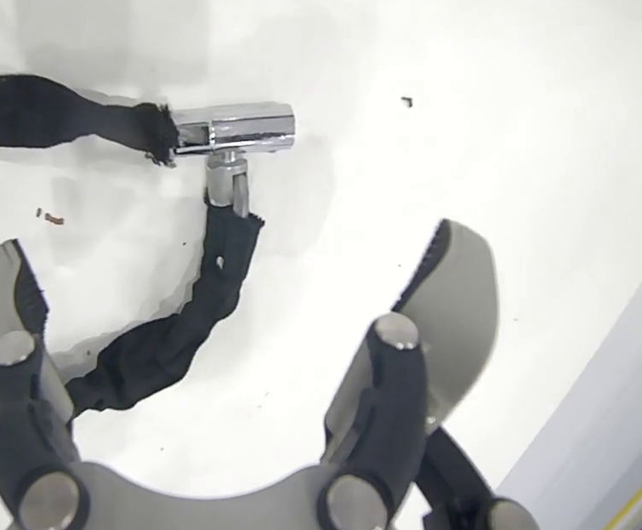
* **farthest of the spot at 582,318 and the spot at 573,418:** spot at 573,418
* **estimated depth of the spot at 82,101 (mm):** 120
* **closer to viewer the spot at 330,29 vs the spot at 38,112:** spot at 38,112
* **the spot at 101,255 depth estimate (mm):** 170
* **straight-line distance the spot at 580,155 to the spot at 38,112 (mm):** 267
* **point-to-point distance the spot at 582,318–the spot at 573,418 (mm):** 1834
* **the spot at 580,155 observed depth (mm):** 248
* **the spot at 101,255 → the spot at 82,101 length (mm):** 74
